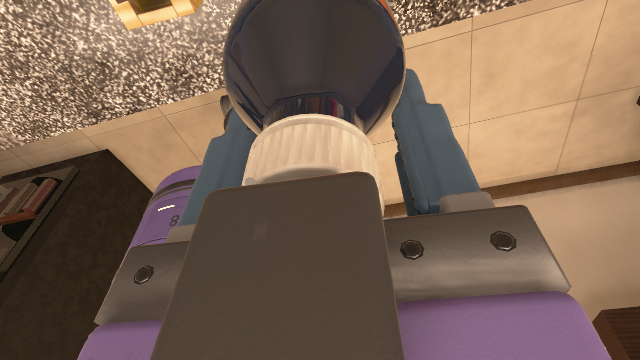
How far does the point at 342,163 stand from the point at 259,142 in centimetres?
2.2

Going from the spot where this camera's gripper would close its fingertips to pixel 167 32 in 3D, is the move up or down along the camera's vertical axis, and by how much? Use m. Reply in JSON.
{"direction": "up", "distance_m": 0.212}

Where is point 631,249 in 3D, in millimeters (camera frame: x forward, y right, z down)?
(1639, 1543, 344)

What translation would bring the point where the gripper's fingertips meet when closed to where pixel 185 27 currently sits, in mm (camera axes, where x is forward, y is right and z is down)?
(388, -224, -217)

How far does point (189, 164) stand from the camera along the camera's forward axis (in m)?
1.963

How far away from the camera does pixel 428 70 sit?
1510mm

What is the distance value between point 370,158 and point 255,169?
0.026 meters

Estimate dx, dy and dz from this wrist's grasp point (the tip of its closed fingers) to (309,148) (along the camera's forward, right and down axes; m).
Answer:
(-0.086, -0.005, 0.027)

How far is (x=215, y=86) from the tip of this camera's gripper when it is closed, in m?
0.528

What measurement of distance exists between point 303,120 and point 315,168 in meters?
0.016

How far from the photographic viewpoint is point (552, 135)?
69.96 inches

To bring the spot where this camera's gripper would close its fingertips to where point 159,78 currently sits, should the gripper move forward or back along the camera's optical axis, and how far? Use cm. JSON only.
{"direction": "forward", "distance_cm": 45.7}

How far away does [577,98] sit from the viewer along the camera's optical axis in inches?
63.35

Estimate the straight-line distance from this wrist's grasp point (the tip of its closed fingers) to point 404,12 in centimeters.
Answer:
45.4

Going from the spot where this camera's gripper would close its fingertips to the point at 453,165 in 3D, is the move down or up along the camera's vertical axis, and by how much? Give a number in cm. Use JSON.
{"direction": "down", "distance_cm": 2.9}

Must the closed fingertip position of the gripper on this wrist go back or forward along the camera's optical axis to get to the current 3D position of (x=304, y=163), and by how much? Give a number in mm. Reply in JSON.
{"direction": "back", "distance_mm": 89}

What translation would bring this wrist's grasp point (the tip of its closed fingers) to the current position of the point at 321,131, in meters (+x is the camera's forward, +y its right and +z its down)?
(-0.083, -0.003, 0.023)

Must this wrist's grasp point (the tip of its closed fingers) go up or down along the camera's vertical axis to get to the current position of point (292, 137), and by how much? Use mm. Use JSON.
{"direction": "down", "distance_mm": 24}

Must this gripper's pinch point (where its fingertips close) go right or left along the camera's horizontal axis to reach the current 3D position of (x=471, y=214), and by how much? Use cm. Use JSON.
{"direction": "right", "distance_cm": 3.0}

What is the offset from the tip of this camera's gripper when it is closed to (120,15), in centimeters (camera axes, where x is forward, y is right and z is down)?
(27.4, -26.2, -18.0)
